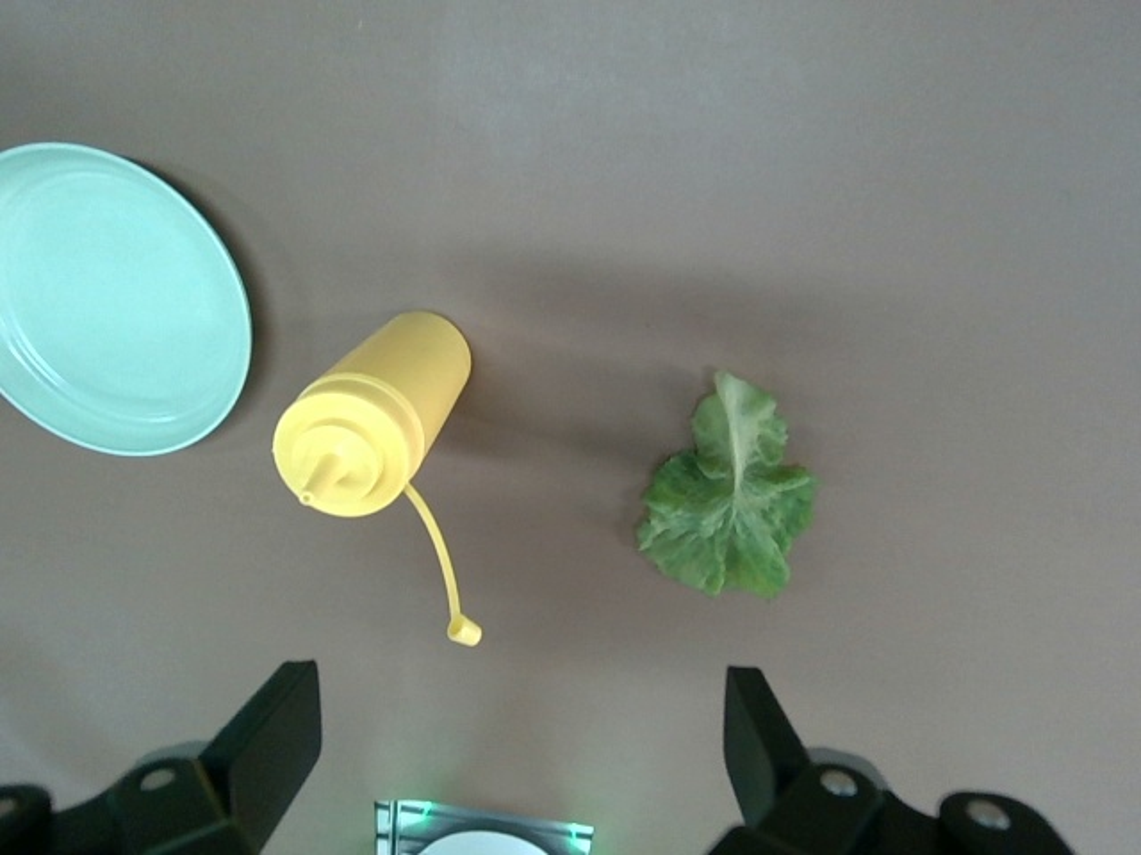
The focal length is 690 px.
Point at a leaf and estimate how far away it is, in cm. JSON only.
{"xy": [728, 490], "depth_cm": 46.3}
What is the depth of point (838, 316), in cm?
42.9
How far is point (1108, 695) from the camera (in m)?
0.522
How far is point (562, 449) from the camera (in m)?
0.477
